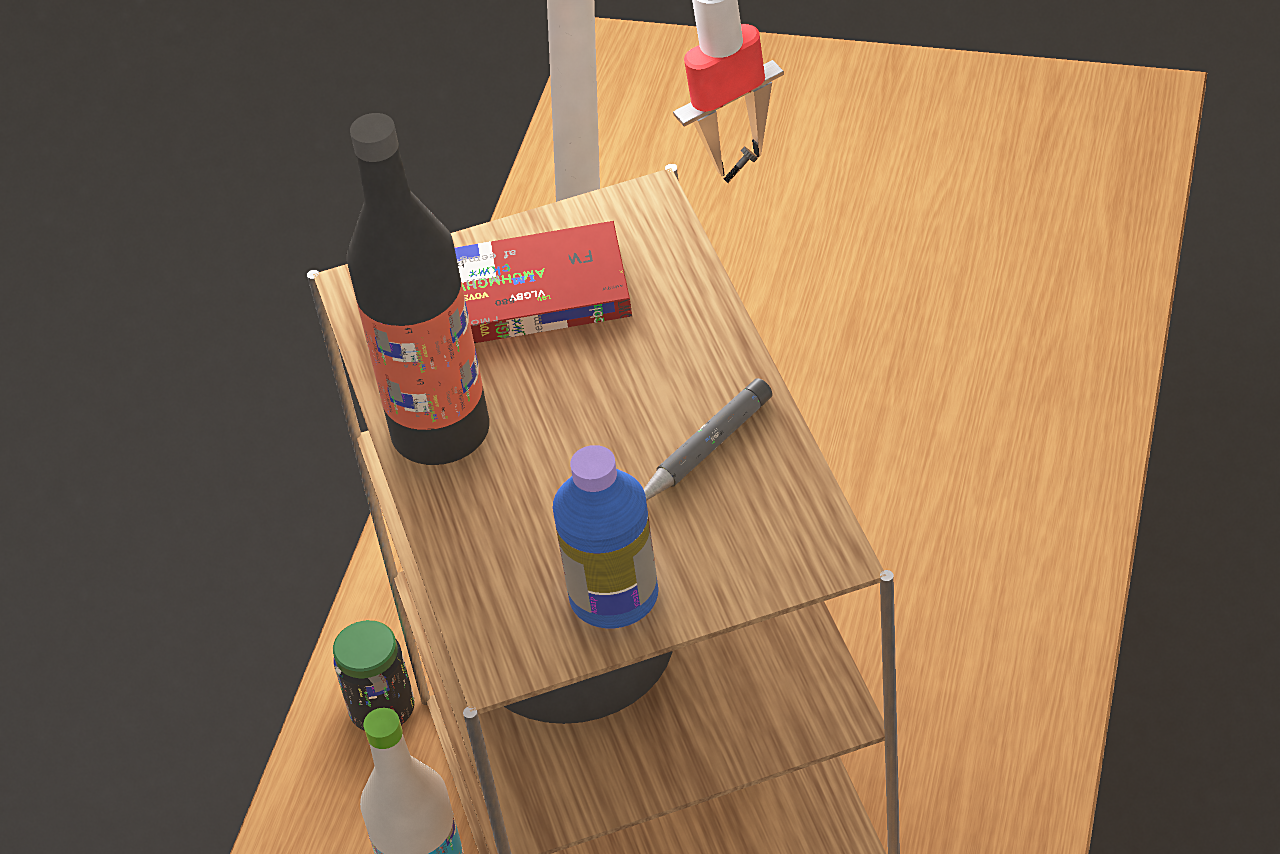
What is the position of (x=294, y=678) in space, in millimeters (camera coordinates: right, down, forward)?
(-484, 352, 3466)

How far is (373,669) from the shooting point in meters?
2.343

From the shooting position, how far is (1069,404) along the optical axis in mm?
2622

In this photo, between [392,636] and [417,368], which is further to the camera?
[392,636]

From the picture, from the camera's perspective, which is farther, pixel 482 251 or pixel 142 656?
pixel 142 656

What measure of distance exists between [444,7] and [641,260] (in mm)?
2560

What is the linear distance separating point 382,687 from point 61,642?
4.334 ft

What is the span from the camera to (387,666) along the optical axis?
2.353 m

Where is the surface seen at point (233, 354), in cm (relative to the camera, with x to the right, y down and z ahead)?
(-64.0, -11.4, 390.2)

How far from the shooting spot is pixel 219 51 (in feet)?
14.469

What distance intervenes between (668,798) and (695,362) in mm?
332

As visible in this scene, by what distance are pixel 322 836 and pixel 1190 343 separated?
1.862 metres

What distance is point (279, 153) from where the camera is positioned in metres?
4.212

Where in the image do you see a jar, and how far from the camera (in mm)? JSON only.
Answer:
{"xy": [372, 671], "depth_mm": 2344}

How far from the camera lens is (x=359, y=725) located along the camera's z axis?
241.4cm

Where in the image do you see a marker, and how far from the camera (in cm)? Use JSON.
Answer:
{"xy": [709, 437], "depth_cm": 182.2}

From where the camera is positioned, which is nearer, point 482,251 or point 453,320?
point 453,320

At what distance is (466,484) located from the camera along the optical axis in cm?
183.6

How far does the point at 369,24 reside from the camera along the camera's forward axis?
442.3 cm
